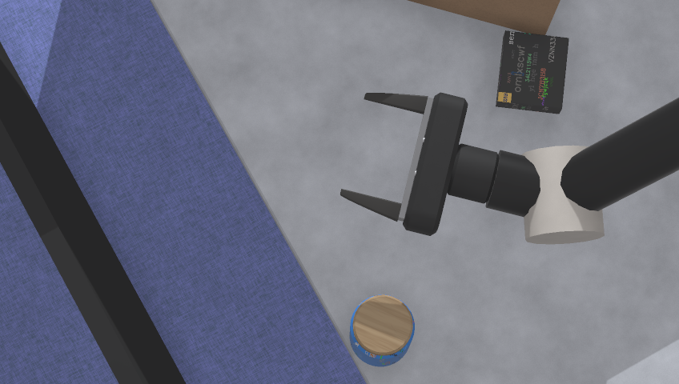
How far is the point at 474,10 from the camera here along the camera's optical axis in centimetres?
182.4

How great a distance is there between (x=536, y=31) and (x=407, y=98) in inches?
9.38

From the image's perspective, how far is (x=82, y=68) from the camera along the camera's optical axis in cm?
258.5

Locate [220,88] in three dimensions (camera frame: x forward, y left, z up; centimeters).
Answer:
(183.5, 13.1, 11.4)

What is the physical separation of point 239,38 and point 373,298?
35.5 centimetres

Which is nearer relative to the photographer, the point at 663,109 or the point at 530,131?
the point at 663,109

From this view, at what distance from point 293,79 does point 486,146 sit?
224 millimetres

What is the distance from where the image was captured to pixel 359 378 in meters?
2.493

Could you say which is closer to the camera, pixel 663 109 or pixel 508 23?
pixel 663 109

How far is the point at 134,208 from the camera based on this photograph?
254.2cm

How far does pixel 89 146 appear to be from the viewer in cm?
256.1

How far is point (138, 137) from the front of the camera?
2564 millimetres

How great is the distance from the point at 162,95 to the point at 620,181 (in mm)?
1142

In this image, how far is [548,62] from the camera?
1815mm

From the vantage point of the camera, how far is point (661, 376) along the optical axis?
177.5 centimetres

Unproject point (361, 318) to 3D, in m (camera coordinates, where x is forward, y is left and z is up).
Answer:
(1.673, -0.022, -0.127)

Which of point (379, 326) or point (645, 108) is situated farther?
point (645, 108)
